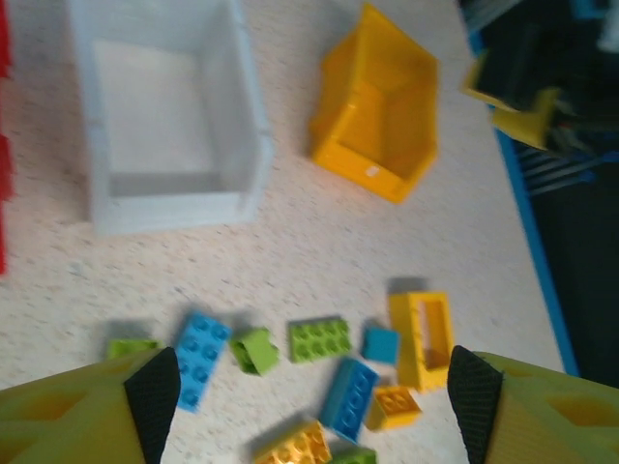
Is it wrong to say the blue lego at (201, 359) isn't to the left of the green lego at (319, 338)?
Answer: yes
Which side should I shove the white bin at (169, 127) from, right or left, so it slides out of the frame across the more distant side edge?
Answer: left
